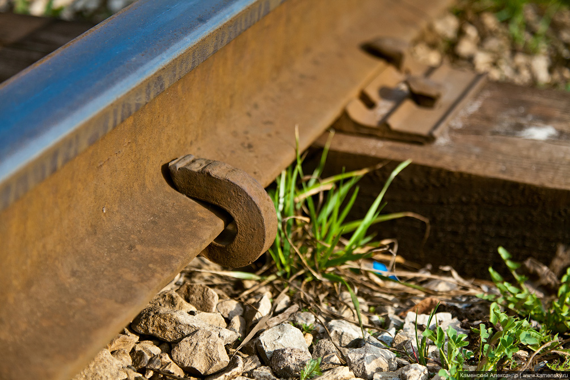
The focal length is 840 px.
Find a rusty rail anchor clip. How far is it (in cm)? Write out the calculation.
Position in the image: (231, 201)
Opposite edges: (190, 154), (263, 251)
Size in the image = √((263 - 190)² + (251 - 154)²) = 121 px
Actual size ≈ 8.7 cm
Distance from the camera = focal length · actual size / size in the image = 840 · 8.7 / 121 = 60.4 cm
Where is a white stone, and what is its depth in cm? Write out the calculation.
Position in the image: (201, 353)
Opposite edges: (172, 352), (227, 354)
Size in the image = √((227 - 172)² + (354 - 352)²) = 55 px
Actual size ≈ 4.0 cm
Distance from the camera = focal length · actual size / size in the image = 840 · 4.0 / 55 = 61.1 cm
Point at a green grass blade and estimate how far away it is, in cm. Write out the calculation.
Position in the image: (374, 209)
Opposite edges: (347, 249), (408, 159)
Size in the image = √((408 - 347)² + (249 - 159)²) = 109 px
Actual size ≈ 9.9 cm
Distance from the camera = focal length · actual size / size in the image = 840 · 9.9 / 109 = 76.3 cm
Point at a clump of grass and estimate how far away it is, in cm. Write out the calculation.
Position in the image: (325, 223)
Opposite edges: (315, 277), (332, 134)
Size in the image = √((332 - 315)² + (277 - 134)²) = 144 px
Actual size ≈ 13.2 cm
Distance from the camera = focal length · actual size / size in the image = 840 · 13.2 / 144 = 77.0 cm
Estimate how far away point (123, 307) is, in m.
0.538
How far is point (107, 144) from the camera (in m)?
0.562
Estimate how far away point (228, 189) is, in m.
0.594
